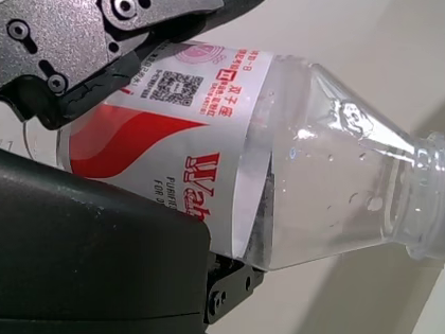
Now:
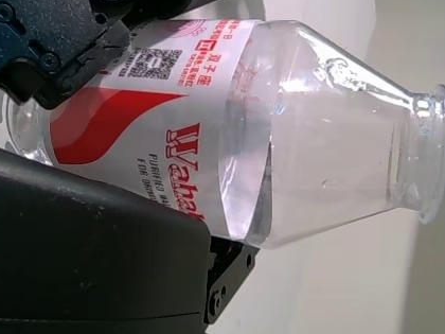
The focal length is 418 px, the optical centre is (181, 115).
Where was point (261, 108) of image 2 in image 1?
moved
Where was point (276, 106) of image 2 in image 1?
moved
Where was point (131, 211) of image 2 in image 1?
on the gripper
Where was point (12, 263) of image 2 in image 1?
on the gripper
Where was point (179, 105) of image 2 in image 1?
moved
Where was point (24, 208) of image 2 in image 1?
on the gripper
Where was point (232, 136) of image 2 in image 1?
moved
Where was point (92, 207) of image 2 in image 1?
on the gripper
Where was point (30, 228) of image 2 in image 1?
on the gripper
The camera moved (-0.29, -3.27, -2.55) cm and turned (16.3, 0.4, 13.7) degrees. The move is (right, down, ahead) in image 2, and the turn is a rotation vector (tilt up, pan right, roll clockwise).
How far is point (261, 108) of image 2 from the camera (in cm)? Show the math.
Match in image 1: it moved, so can't triangulate
Estimated depth ≈ 8.9 cm
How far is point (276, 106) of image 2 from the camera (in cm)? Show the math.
Match in image 1: it moved, so can't triangulate
Estimated depth ≈ 8.9 cm
